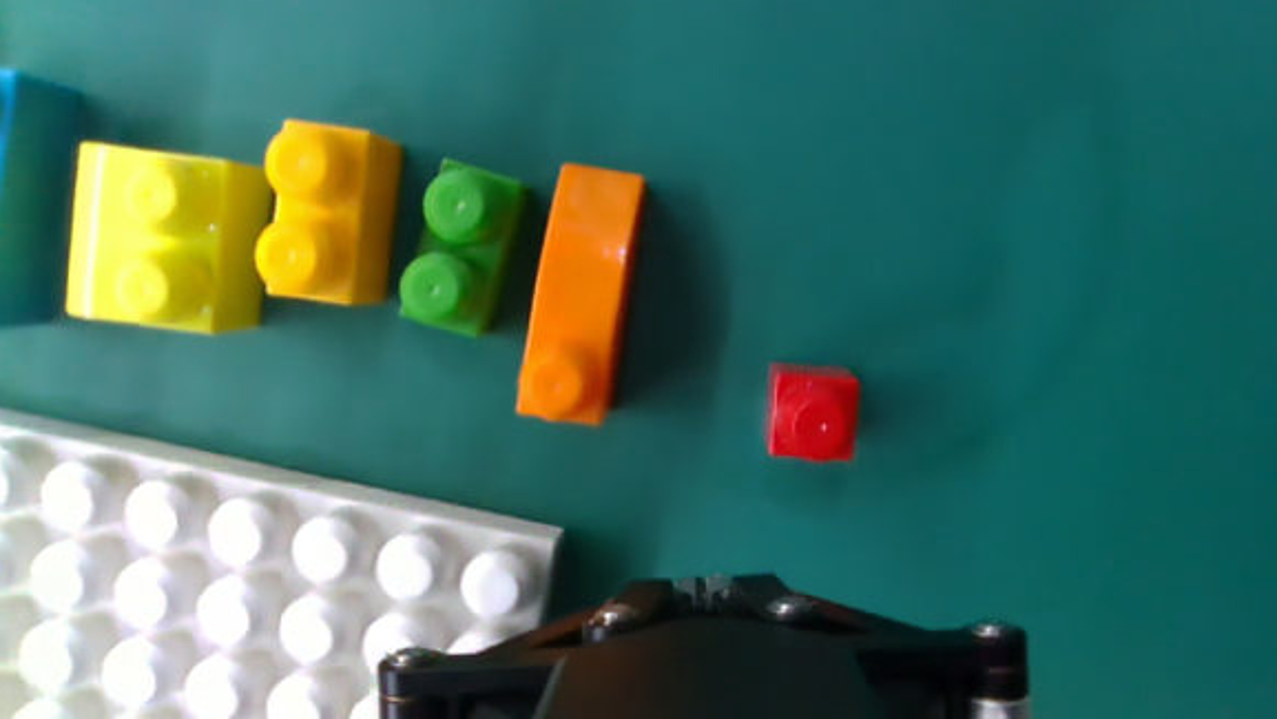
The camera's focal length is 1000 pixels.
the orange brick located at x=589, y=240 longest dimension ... 97 mm.
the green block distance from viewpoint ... 361 mm.
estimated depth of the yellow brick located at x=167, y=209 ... 343 mm.
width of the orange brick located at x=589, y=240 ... 33 mm.
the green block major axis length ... 59 mm.
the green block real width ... 31 mm.
